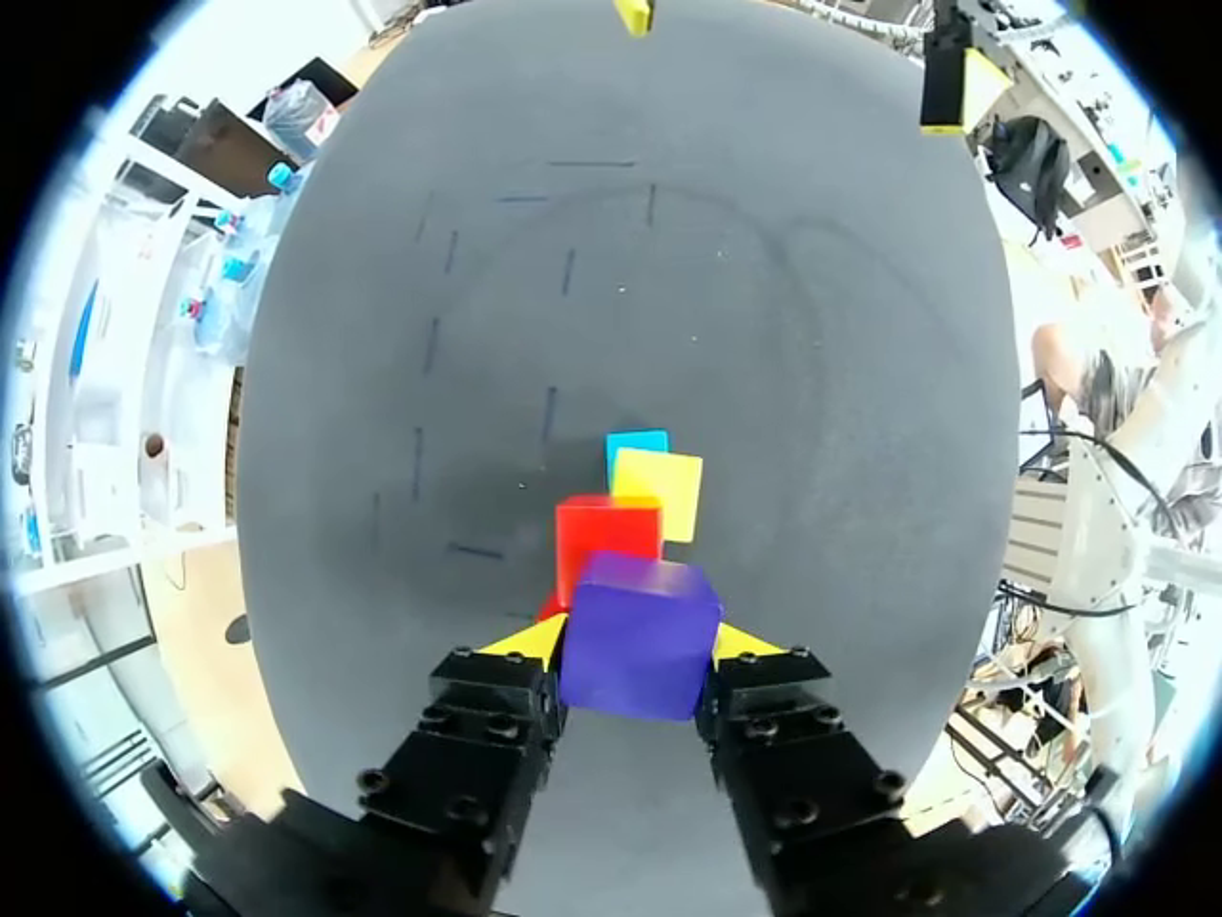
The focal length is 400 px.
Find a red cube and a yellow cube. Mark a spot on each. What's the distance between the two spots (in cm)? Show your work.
Red cube: pixel (592, 520), depth ≈ 11.0 cm
Yellow cube: pixel (663, 476), depth ≈ 13.9 cm
Gap in the image plane ≈ 2.5 cm
Depth gap = 13.9 - 11.0 = 2.9 cm
Total distance = √(gap in the image plane² + depth gap²) = √(2.5² + 2.9²) = 3.8 cm
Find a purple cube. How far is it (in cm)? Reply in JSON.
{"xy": [646, 616], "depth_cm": 7.6}
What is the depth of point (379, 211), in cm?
22.2
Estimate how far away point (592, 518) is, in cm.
11.0
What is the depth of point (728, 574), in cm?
23.0
